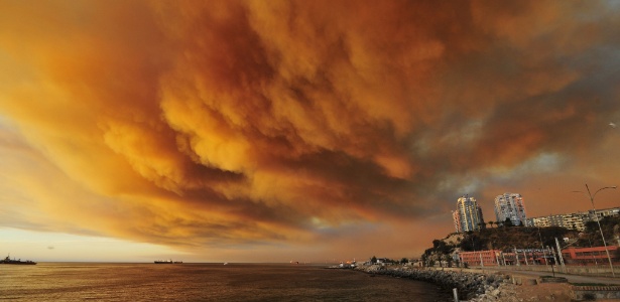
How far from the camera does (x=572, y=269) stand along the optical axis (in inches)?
1825

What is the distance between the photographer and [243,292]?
69000 mm

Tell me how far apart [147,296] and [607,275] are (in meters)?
85.4

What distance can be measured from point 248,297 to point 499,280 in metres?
48.6

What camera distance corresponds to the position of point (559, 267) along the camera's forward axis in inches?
1940

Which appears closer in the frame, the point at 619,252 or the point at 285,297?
the point at 285,297

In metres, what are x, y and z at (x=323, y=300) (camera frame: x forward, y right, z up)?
(53.91, 2.53, -28.87)

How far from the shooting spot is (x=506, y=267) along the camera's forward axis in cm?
7912

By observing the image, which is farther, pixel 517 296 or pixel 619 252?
pixel 619 252

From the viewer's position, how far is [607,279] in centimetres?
3488

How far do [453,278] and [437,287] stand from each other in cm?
922

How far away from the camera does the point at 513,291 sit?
3322 cm

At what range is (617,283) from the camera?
29.6m

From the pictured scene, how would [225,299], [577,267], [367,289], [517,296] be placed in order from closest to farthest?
1. [517,296]
2. [577,267]
3. [225,299]
4. [367,289]

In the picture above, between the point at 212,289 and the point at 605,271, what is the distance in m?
82.1

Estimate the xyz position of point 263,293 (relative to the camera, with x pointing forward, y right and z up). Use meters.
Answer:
(65.81, -10.92, -33.59)

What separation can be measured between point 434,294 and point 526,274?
57.5 feet

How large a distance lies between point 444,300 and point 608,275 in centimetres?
2257

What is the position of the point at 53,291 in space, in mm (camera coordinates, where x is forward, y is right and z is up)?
(75312, -68991, -37891)

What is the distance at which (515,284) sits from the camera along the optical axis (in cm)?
4078

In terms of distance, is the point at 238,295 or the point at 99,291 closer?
the point at 238,295

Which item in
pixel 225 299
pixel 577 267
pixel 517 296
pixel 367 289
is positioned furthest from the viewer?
pixel 367 289

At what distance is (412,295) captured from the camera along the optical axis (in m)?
58.9
